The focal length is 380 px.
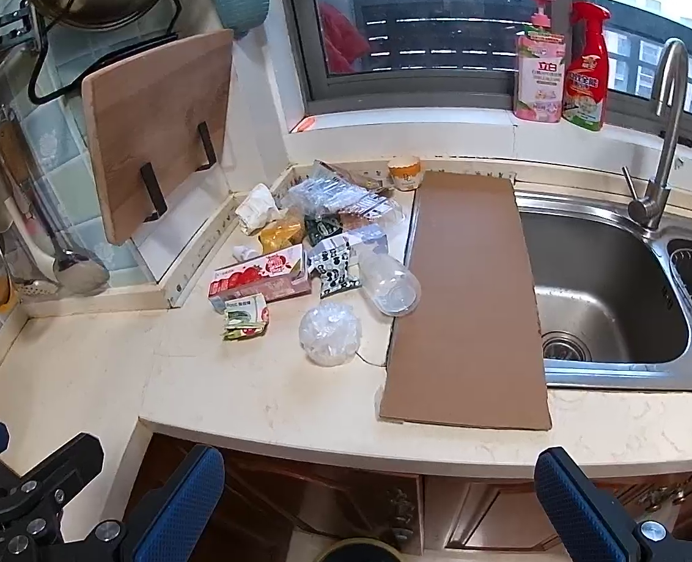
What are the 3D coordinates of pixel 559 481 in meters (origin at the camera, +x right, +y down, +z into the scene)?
(0.057, 0.052, 0.078)

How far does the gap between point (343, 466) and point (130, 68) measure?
512 mm

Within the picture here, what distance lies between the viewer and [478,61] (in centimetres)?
75.2

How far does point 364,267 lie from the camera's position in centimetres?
53.1

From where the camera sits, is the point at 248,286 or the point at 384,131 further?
the point at 384,131

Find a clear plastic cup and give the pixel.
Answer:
[392, 289]

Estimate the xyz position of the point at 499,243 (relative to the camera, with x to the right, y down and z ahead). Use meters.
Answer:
(0.235, -0.064, 0.552)

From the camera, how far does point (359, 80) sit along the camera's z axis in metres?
0.821

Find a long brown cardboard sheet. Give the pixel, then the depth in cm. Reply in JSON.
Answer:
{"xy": [469, 300], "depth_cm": 46.6}

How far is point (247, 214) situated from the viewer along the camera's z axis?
0.674 meters

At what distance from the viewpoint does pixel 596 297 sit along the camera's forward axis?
2.314 feet

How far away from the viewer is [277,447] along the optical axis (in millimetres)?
368

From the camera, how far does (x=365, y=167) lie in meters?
0.773

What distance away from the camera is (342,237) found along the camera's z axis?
21.94 inches

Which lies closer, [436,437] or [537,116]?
[436,437]

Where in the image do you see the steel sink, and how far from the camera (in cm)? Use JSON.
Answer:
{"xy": [607, 294], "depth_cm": 68.3}

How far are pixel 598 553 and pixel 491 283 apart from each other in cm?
46.0

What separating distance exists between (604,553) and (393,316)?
0.410 m

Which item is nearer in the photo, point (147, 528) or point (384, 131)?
point (147, 528)
